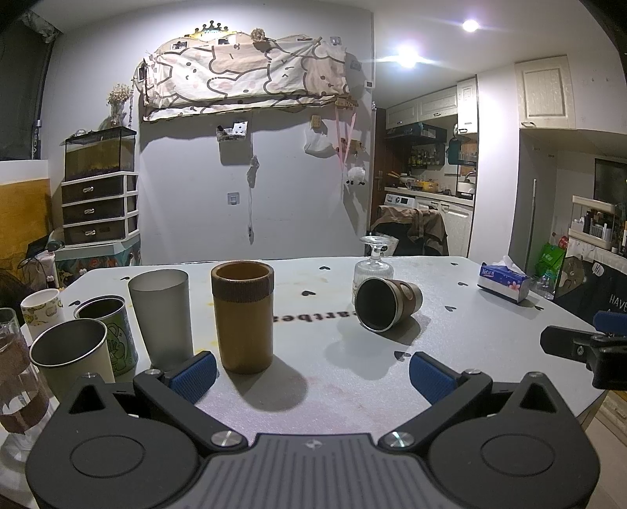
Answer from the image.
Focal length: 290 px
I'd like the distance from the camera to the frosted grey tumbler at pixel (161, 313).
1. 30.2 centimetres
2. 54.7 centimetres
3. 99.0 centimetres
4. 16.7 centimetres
1
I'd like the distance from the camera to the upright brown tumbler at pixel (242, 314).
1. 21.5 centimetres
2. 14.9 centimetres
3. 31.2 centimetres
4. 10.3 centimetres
3
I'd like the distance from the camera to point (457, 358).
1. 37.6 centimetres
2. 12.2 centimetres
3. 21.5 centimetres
1
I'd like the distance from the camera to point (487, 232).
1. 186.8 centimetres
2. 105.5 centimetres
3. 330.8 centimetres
1
